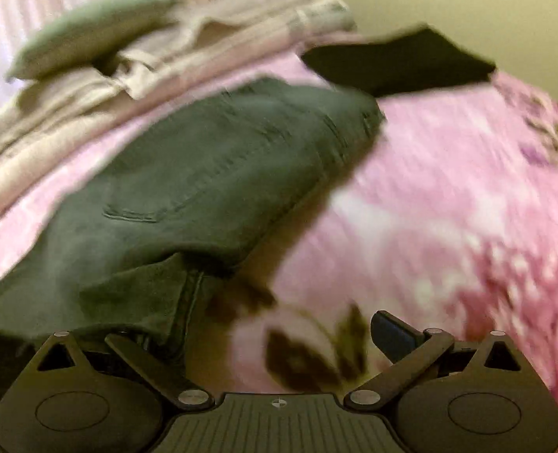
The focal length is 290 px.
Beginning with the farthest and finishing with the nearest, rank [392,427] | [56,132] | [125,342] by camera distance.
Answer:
[56,132] → [125,342] → [392,427]

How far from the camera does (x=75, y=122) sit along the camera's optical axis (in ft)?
1.308

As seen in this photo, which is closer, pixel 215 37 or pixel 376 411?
pixel 376 411

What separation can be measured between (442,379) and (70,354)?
101 mm

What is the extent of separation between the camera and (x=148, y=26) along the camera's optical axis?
435 millimetres

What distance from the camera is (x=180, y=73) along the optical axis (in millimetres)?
477

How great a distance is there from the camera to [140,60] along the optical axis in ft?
1.449

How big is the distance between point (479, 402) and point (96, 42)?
0.646m

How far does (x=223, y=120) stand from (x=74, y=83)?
380mm

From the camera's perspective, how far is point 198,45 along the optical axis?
49.4 centimetres

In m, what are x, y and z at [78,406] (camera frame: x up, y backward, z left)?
(-0.038, -0.041, 0.044)

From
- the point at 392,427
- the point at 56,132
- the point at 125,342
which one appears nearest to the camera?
the point at 392,427

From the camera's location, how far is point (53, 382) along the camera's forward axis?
4.6cm

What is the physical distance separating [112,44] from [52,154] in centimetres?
24.4

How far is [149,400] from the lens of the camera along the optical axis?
1.96 inches

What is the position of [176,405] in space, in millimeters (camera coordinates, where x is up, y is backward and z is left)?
(-39, -51, 22)

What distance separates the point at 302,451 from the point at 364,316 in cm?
13.4

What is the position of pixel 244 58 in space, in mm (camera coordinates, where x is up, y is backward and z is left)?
(358, -532, 72)

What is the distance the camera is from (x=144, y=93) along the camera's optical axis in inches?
17.59

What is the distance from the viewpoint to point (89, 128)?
16.05 inches

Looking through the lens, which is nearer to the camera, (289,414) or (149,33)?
(289,414)
